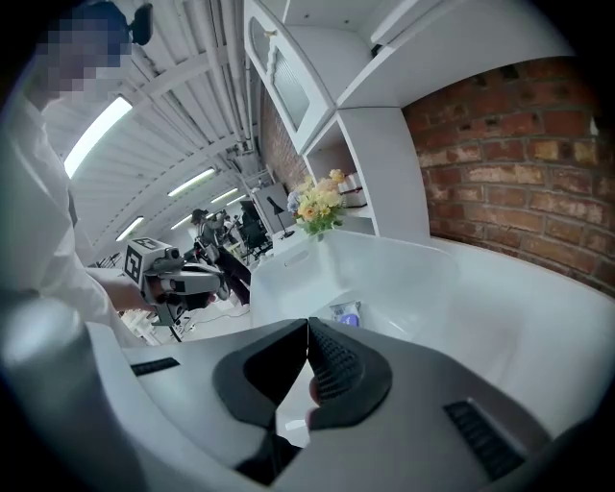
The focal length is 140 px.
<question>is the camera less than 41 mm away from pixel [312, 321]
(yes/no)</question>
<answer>no</answer>
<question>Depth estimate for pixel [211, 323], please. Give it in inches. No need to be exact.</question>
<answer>approx. 81 in</answer>
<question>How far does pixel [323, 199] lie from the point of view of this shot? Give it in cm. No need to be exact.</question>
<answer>approx. 39 cm</answer>
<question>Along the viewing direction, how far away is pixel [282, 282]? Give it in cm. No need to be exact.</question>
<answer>approx. 42 cm</answer>
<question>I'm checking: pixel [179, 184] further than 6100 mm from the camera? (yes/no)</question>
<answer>no</answer>
